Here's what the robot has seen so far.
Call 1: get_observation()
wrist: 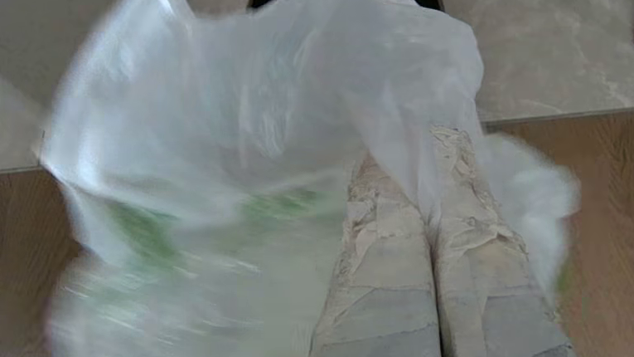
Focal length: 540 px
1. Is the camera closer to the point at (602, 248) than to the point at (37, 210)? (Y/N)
Y
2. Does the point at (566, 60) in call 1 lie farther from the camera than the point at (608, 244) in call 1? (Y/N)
Y
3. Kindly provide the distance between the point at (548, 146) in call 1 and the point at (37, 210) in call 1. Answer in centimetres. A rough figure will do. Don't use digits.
seventy-six centimetres
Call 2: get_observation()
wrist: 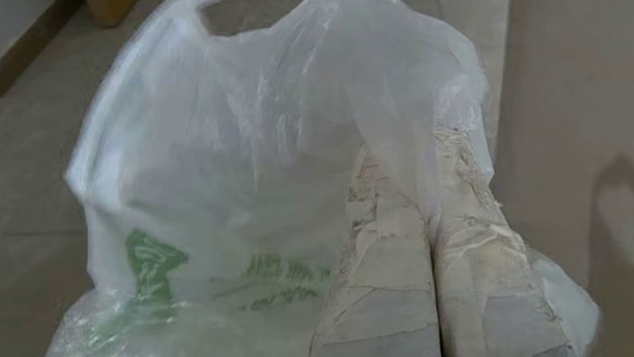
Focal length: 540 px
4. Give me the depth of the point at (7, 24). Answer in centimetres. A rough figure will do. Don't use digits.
one hundred fifty-seven centimetres
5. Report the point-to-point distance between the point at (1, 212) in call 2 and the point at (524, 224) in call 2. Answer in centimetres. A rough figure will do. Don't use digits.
one hundred nine centimetres
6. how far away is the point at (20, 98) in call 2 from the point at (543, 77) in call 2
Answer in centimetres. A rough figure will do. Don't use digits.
one hundred forty-four centimetres
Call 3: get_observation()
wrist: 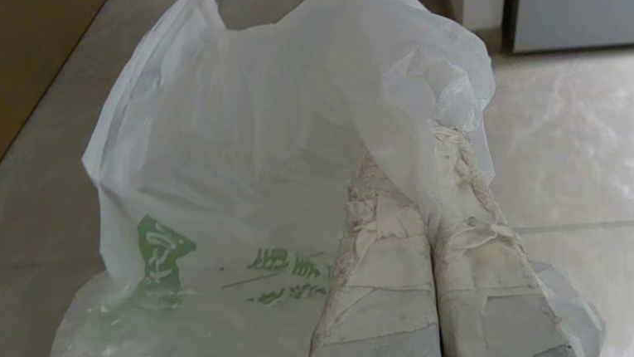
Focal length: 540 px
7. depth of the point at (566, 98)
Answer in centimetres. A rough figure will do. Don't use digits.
one hundred fifteen centimetres
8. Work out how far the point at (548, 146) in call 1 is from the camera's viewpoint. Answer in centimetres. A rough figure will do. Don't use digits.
seventy-five centimetres
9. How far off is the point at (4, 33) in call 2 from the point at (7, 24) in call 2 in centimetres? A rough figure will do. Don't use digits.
three centimetres
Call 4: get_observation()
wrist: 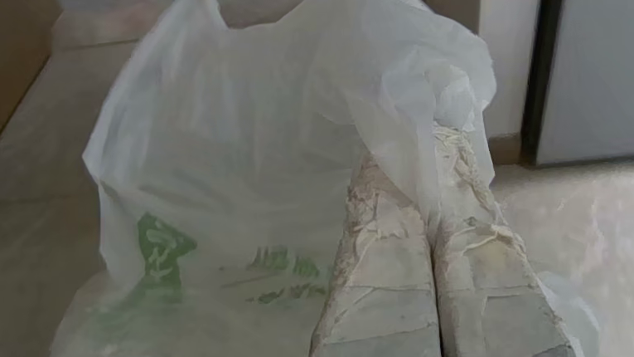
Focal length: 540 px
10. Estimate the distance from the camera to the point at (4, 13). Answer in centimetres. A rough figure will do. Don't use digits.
one hundred forty-three centimetres
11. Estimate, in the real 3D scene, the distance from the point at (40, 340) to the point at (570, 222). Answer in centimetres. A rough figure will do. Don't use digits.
ninety-three centimetres
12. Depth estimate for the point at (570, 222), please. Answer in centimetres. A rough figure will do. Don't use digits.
ninety-three centimetres
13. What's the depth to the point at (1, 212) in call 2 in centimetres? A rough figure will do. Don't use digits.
one hundred twenty centimetres
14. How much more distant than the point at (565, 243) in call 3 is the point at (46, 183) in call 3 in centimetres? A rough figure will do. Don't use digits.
thirty-two centimetres
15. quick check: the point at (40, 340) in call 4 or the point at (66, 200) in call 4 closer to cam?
the point at (40, 340) in call 4
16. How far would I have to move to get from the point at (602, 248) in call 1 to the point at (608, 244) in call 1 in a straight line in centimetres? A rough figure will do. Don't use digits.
one centimetre
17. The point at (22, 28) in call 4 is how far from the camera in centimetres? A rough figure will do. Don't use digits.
one hundred fifty centimetres
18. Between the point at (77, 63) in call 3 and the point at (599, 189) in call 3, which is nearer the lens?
the point at (599, 189) in call 3
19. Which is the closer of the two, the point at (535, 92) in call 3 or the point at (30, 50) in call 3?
the point at (535, 92) in call 3
